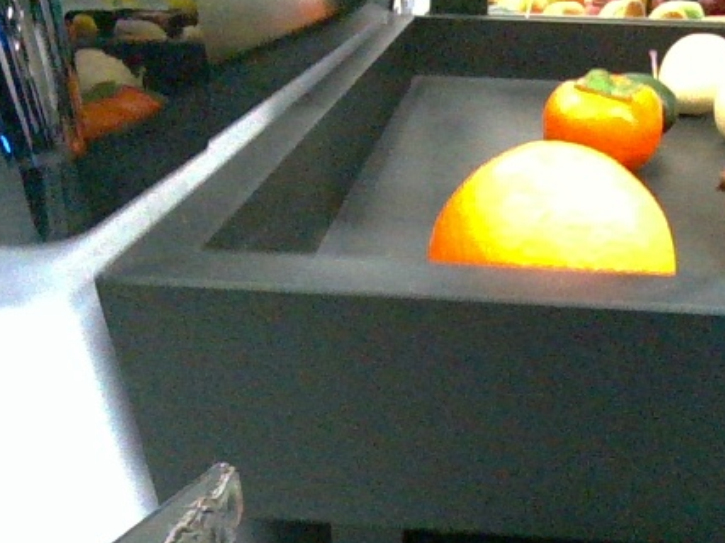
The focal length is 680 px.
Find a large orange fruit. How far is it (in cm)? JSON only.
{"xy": [556, 206], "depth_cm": 23.3}
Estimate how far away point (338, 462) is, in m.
0.210
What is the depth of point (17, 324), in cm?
18.6
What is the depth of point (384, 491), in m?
0.215
